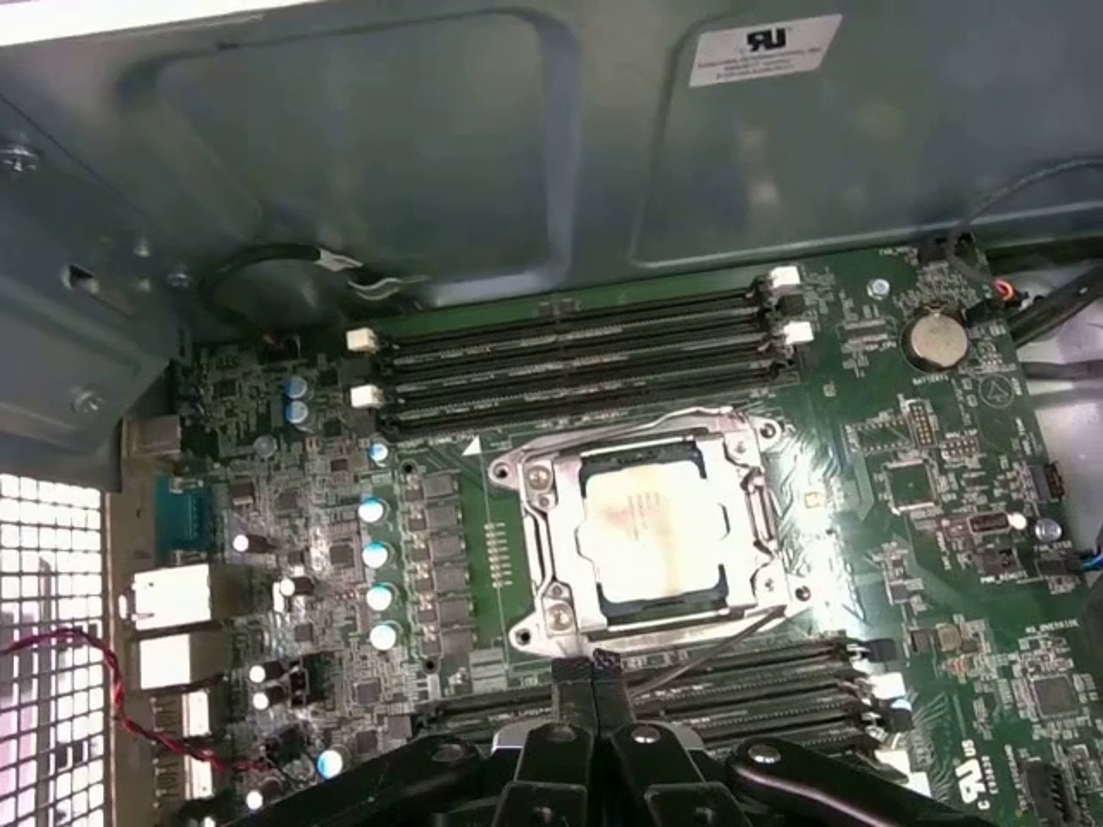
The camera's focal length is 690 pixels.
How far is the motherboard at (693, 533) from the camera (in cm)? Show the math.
Real size ≈ 30.7 cm
Endpoints: (159, 530), (1066, 536)
Size in the image = sqrt((1066 - 159)^2 + (536 - 530)^2) = 907 px
Depth = focal length * real size / size in the image = 690 * 30.7 / 907 = 23.4 cm
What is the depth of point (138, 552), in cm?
21.2
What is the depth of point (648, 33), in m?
0.138
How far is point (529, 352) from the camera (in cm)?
24.4
